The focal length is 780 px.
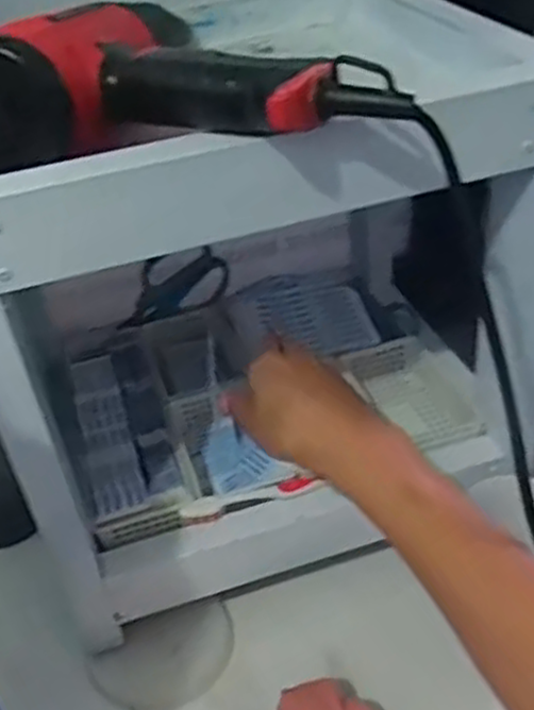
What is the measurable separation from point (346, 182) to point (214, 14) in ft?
0.923

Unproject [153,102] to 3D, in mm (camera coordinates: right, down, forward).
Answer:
(-58, -128, 401)

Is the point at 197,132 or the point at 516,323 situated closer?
the point at 197,132

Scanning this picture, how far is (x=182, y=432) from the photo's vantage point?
645 millimetres

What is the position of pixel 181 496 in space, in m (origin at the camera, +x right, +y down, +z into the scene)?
(-0.062, 0.102, 0.561)

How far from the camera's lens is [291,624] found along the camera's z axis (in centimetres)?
57.4

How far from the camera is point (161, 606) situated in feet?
1.814

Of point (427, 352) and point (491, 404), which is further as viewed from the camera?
point (427, 352)

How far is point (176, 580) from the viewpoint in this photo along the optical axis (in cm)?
55.3

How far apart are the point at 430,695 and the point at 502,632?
0.190m

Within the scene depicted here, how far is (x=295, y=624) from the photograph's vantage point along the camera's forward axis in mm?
573

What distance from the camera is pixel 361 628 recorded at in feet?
1.827

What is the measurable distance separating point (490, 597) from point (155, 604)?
267 mm

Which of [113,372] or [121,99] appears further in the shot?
[113,372]

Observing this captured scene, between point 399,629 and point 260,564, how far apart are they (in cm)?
10.7

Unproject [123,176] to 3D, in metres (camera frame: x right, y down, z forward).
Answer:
(-0.071, -0.088, 0.390)

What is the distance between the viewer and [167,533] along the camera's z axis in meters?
0.557

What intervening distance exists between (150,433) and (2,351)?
0.219m

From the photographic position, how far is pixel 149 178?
0.394 meters

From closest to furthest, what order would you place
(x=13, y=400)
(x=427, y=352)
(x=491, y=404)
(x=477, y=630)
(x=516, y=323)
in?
(x=477, y=630), (x=13, y=400), (x=516, y=323), (x=491, y=404), (x=427, y=352)

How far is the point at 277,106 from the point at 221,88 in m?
0.050

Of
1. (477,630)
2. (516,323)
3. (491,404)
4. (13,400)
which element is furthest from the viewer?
(491,404)

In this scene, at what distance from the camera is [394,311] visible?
723mm
